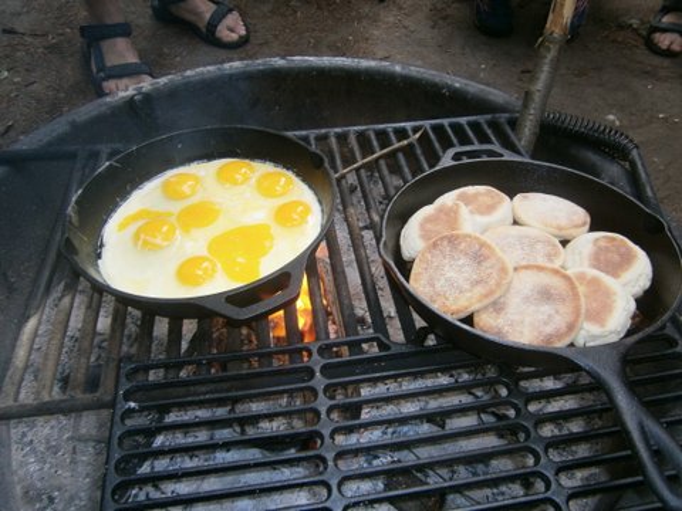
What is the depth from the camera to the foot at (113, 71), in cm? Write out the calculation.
Edges: (80, 26), (151, 74)
Physical size across the line of sight: about 17.7 cm
Size in the image = sqrt((151 - 80)^2 + (74 - 26)^2) = 86 px
Focal length: about 510 px
Depth = focal length * physical size / size in the image = 510 * 17.7 / 86 = 105.0 cm
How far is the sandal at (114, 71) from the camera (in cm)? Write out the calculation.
Edges: (80, 27), (151, 75)
Physical size across the line of sight: about 17.7 cm
Size in the image = sqrt((151 - 80)^2 + (75 - 27)^2) = 86 px
Depth = focal length * physical size / size in the image = 510 * 17.7 / 86 = 105.0 cm
